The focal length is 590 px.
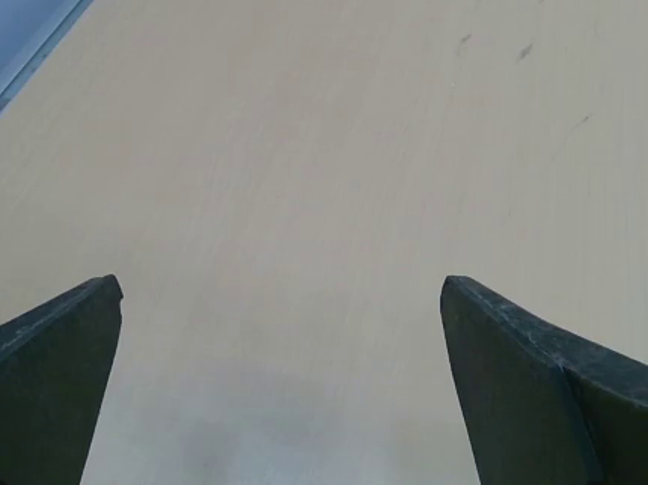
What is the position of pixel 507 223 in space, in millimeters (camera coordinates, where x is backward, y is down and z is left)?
(-267, -9, -82)

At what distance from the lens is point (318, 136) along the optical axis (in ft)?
0.957

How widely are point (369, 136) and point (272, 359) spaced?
0.124 meters

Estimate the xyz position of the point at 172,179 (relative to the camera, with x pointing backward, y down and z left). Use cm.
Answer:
(-27.6, -3.0, 7.2)

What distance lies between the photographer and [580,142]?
0.293 meters

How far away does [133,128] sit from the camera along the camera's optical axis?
0.292 metres

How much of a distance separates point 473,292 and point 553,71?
0.775 ft

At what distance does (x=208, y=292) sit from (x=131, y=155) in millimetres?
87

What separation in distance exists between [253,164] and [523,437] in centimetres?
20.5

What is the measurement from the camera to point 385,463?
0.692 feet

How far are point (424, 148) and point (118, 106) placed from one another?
0.158 meters

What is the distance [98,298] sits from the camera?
0.134 meters

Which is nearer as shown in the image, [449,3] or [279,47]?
[279,47]

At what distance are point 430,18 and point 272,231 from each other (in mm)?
173

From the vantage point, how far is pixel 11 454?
3.73 inches

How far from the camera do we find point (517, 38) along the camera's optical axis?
1.100 feet

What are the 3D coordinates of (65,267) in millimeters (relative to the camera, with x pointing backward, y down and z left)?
(-249, 11, 111)

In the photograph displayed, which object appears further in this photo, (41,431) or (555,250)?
(555,250)

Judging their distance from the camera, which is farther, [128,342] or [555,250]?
[555,250]

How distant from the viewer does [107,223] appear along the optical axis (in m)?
0.262

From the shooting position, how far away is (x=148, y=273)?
24.9 centimetres

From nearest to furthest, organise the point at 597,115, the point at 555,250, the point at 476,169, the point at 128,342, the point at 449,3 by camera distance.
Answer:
the point at 128,342
the point at 555,250
the point at 476,169
the point at 597,115
the point at 449,3

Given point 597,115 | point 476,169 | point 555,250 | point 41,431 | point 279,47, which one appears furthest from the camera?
point 279,47
